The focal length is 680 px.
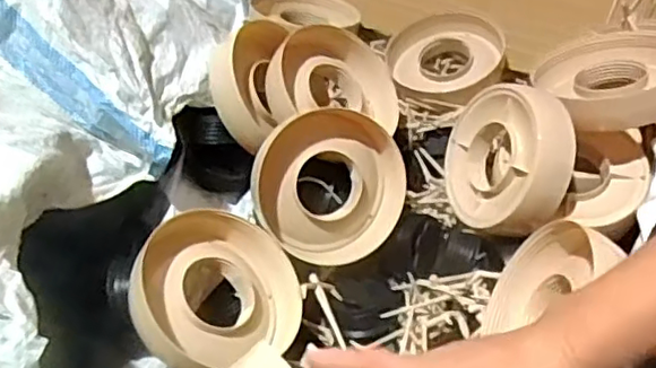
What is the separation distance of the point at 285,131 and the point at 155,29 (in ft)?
0.553

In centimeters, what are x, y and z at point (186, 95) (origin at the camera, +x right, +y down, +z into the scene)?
(-14.4, -9.0, 69.2)

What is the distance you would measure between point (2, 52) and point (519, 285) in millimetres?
525

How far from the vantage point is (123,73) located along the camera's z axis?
0.646 m

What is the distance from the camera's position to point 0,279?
0.475 meters

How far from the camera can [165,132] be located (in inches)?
24.77

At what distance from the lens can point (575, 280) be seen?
59.8 cm

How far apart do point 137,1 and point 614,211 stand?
52.7 centimetres

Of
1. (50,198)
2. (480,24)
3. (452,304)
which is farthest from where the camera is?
(480,24)

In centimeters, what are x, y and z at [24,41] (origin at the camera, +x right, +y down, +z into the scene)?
(-28.3, -13.3, 63.7)

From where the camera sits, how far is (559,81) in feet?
2.527

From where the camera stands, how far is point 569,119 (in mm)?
676

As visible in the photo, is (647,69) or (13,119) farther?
(647,69)

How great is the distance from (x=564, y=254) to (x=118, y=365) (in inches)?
16.33

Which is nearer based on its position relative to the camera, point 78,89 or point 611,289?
point 611,289

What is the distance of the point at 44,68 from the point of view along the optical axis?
2.084 ft

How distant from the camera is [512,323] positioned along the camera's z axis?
609 millimetres

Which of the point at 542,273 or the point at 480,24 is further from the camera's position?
the point at 480,24

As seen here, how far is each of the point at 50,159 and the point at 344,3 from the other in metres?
0.578

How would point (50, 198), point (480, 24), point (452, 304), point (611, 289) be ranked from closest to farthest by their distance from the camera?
point (611, 289) → point (50, 198) → point (452, 304) → point (480, 24)

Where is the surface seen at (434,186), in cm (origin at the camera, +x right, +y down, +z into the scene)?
(12.7, 0.3, 81.0)

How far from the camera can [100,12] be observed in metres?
0.667

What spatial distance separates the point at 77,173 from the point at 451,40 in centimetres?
53.3
